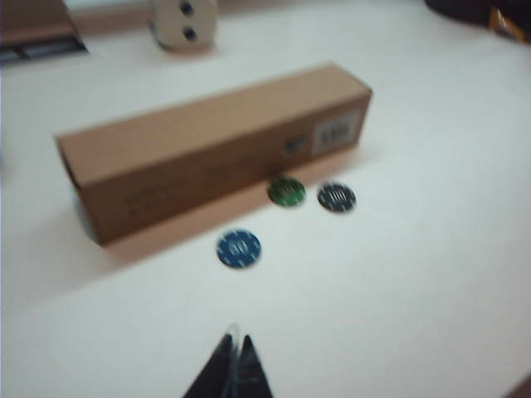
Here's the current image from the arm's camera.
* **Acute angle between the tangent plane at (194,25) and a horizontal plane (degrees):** 89
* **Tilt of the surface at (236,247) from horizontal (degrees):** 1
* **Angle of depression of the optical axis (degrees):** 49
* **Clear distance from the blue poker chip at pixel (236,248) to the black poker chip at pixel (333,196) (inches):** 3
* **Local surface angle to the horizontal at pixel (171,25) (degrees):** 89
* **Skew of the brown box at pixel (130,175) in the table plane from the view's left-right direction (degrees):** 32
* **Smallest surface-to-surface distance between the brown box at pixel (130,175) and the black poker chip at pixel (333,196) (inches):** 1
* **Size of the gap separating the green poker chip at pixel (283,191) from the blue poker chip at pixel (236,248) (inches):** 2
